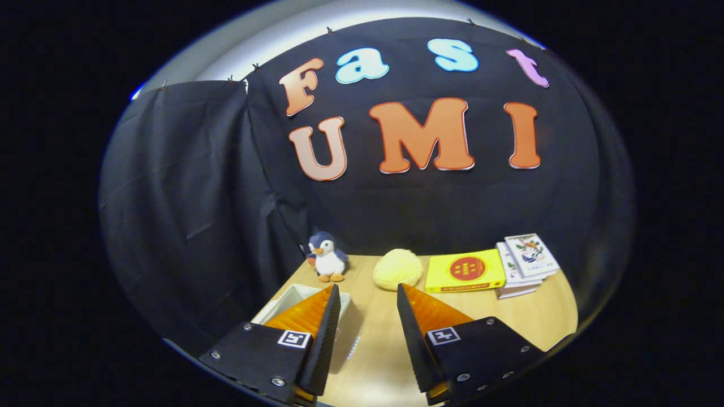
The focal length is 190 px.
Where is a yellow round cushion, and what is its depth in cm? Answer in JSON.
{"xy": [398, 267], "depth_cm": 54.7}
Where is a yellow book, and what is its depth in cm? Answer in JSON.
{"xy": [466, 272], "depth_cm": 50.2}
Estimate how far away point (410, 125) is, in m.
0.600
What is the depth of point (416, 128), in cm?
59.5
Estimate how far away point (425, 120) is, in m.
0.570
